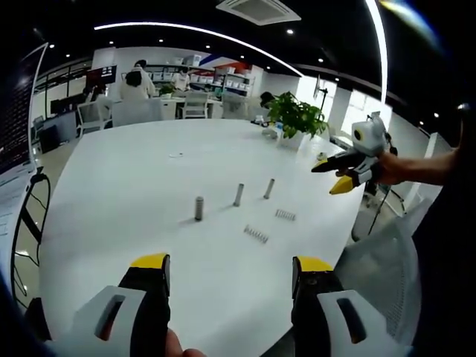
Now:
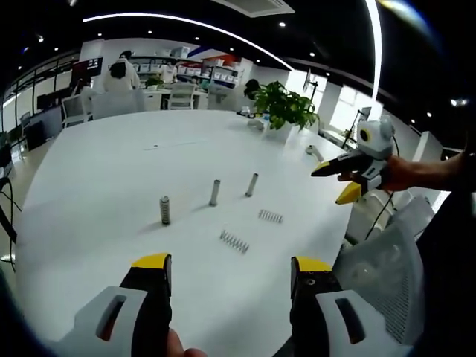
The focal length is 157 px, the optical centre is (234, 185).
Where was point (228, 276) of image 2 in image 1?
[251, 262]
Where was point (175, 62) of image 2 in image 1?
[187, 70]
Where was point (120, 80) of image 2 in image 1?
[136, 88]
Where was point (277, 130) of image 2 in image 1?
[290, 139]
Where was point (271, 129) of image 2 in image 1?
[284, 137]
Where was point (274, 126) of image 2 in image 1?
[287, 135]
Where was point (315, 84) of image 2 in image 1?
[325, 91]
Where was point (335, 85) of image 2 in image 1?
[344, 90]
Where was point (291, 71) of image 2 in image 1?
[301, 77]
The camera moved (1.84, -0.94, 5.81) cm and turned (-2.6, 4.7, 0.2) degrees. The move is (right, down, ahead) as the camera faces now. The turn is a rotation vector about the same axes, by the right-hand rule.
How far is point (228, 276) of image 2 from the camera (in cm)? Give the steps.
Same point in image 1: (251, 262)
Lens distortion: too large to triangulate
Estimated depth ~ 20.3 cm
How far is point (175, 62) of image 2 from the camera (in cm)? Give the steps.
Same point in image 1: (187, 70)
Lens distortion: too large to triangulate
Estimated depth ~ 380.9 cm
